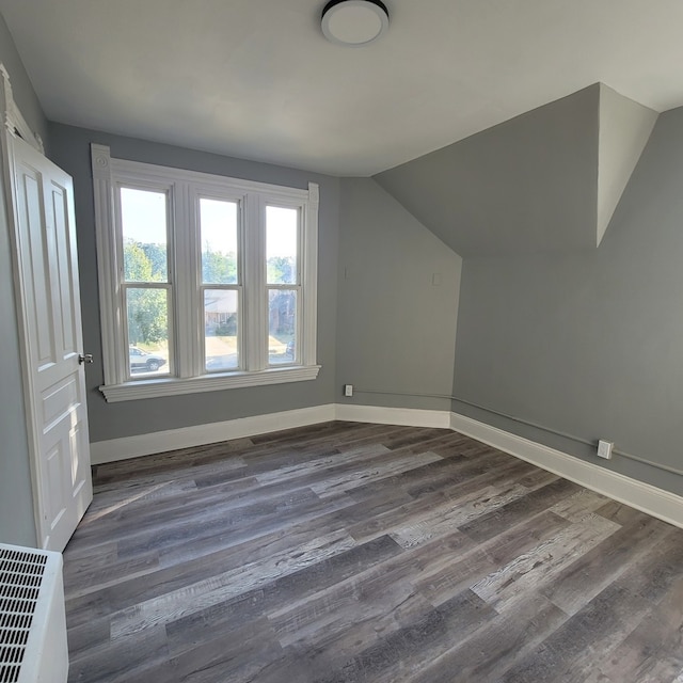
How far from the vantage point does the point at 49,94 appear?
224 cm

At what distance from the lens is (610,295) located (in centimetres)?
265

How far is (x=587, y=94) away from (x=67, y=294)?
9.92 ft

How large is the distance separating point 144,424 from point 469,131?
328cm

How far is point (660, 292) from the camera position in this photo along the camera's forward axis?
7.89 feet

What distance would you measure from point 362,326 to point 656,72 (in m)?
2.71

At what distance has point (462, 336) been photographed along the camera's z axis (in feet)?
12.6

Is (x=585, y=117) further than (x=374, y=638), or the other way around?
(x=585, y=117)

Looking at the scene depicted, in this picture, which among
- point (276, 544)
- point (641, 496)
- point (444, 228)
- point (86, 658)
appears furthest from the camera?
point (444, 228)

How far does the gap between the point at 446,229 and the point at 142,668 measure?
3.56m

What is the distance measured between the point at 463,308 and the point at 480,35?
246 cm

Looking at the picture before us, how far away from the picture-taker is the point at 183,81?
2064 millimetres

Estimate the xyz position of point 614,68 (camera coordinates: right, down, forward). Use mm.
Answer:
(1299, -1299, 1829)

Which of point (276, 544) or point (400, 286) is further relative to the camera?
point (400, 286)

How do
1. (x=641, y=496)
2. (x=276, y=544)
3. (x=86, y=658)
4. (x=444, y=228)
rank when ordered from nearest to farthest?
(x=86, y=658) → (x=276, y=544) → (x=641, y=496) → (x=444, y=228)

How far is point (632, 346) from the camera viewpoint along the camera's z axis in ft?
8.39

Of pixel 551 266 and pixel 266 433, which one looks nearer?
pixel 551 266

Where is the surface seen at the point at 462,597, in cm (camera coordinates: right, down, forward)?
(57, 120, 180)

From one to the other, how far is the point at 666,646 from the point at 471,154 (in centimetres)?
288

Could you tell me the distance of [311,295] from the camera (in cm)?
376

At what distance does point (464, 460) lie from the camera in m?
3.23

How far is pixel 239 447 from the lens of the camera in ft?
11.0

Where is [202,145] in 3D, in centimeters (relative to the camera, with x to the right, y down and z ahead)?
(-109, -153, 300)
